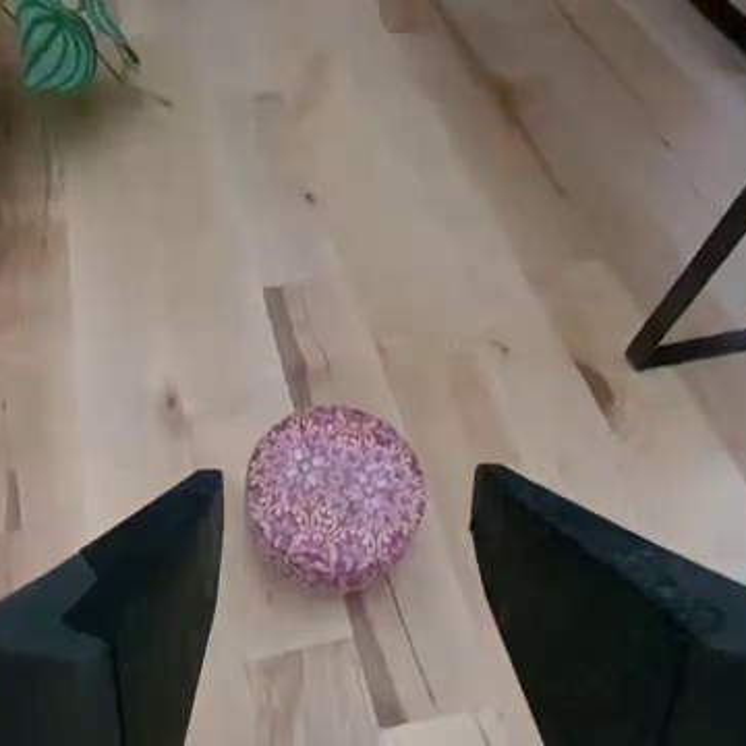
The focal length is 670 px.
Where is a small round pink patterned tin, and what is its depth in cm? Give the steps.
Pixel: (334, 494)
Opposite edges: (336, 405), (336, 591)
Apparent size = 591 - 405 = 186 px
Physical size ≈ 6.5 cm
Distance from the camera = focal length · physical size / apparent size = 670 · 6.5 / 186 = 23.4 cm
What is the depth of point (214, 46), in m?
0.444
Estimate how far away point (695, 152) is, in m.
0.391
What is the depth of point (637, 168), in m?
0.382
